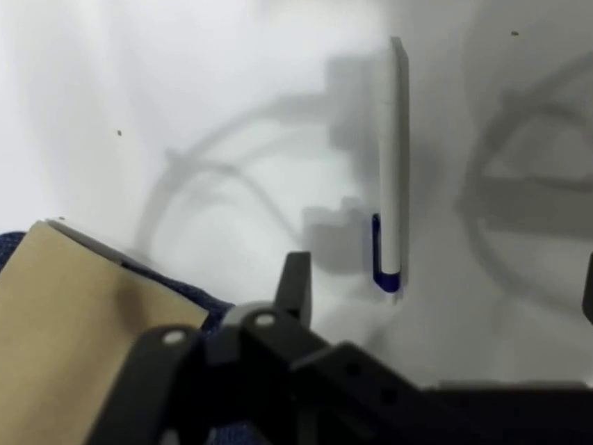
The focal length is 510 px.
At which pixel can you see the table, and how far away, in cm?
[236, 51], 24.2 centimetres
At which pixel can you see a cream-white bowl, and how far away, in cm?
Not visible
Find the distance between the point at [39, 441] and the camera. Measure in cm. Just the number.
26.7
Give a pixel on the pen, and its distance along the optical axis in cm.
[391, 169], 25.6 centimetres
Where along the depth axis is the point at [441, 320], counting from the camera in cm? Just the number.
28.9
